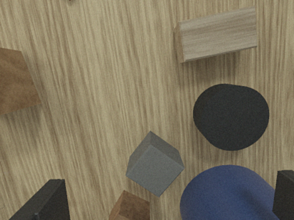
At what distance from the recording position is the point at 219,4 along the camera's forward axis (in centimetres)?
11.9

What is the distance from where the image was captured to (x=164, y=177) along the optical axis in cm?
11.7

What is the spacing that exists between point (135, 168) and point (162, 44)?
9.2 centimetres

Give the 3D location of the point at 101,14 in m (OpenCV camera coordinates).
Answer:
(-0.033, -0.069, 0.122)

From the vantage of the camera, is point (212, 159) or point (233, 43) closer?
point (233, 43)

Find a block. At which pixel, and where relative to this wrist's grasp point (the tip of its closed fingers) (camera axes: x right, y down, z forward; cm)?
[216,34], offset (3.1, -8.9, 2.2)

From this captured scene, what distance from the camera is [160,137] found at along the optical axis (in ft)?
0.465

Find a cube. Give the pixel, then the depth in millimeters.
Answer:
(154,164), 115 millimeters

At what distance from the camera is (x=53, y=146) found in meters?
0.145

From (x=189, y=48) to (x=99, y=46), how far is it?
6.6cm

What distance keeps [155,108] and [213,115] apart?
0.044 metres

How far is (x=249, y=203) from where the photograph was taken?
104 millimetres

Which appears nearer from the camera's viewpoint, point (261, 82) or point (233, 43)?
point (233, 43)

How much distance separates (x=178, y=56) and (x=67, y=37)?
0.084 metres

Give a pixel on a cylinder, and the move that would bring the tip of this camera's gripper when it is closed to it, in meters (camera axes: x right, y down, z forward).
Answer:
(231, 115), offset (0.045, -0.038, 0.032)

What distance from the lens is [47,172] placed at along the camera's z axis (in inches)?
5.91

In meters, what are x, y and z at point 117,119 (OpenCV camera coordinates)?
(-0.024, 0.008, 0.139)

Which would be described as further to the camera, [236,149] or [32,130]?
[32,130]

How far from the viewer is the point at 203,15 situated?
4.76 inches

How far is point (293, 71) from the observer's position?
129 mm
